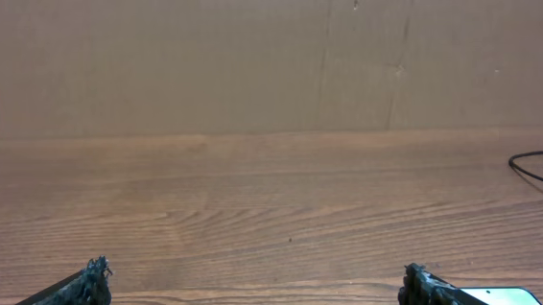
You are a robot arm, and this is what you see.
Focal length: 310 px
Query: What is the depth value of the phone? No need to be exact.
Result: 0.27 meters
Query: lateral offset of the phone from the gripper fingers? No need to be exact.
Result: 0.23 meters to the right
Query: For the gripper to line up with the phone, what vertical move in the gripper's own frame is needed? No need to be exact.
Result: 0.15 meters down
